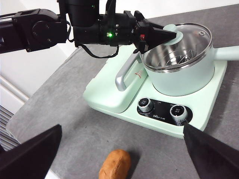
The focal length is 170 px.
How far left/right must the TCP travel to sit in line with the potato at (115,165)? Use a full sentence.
The arm's lateral step to align the jaws with the potato at (115,165) is 0.016 m to the left.
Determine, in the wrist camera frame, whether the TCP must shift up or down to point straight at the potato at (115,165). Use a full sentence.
To point straight at the potato at (115,165), the robot's hand shifts in its camera picture down.
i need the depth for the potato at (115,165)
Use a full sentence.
The potato at (115,165) sits 0.363 m from the camera.
